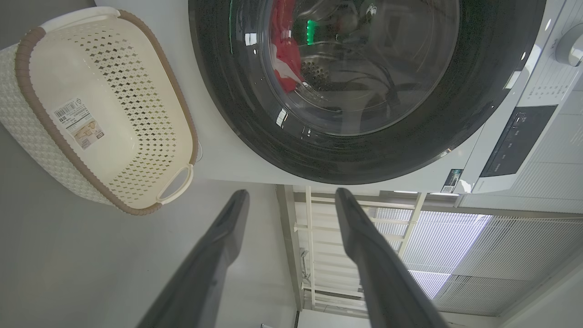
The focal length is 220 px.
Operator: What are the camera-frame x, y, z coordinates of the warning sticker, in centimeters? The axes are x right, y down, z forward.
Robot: -39.8, -11.0, 37.9
